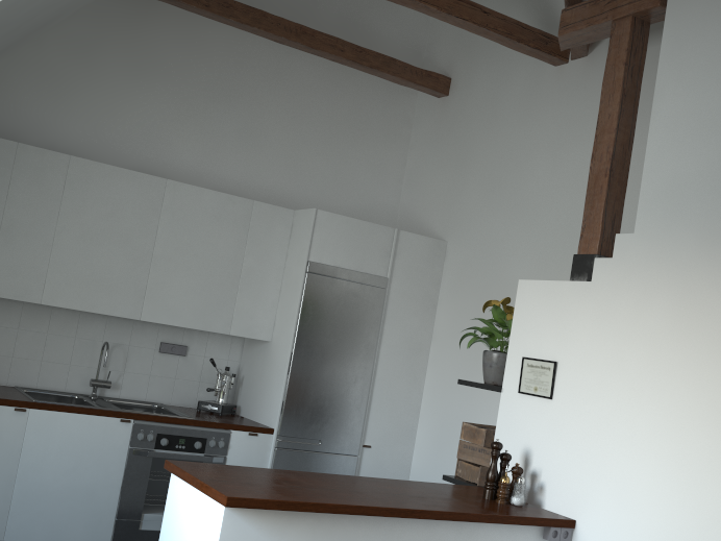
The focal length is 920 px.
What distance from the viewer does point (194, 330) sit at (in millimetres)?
6444

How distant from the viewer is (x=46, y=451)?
5255 mm

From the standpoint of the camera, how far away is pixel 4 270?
541 cm

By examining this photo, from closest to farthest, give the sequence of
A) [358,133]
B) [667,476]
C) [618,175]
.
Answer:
1. [667,476]
2. [618,175]
3. [358,133]

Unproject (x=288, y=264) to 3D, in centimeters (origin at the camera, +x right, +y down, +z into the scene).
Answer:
(-49, -4, 623)

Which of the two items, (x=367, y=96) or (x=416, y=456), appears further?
(x=367, y=96)

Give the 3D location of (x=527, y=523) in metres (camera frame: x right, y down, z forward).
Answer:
(0.72, 1.09, 3.97)

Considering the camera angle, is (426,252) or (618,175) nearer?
(618,175)

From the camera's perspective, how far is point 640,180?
5.04 meters

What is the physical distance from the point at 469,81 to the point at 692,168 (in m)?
3.03

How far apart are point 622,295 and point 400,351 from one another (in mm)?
2482

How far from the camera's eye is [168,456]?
18.2 ft

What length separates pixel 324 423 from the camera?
607cm

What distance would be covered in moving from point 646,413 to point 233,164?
145 inches

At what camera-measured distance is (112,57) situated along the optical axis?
6.16 meters

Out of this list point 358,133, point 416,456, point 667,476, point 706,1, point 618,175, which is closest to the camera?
point 667,476

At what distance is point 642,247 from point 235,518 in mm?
2095

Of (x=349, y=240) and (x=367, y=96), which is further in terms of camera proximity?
(x=367, y=96)

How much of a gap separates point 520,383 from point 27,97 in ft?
11.8

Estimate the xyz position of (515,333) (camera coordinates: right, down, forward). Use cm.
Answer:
(80, 32, 472)

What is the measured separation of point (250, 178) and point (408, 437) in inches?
84.5

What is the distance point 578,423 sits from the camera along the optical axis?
4.21 meters

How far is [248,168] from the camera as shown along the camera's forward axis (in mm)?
6631
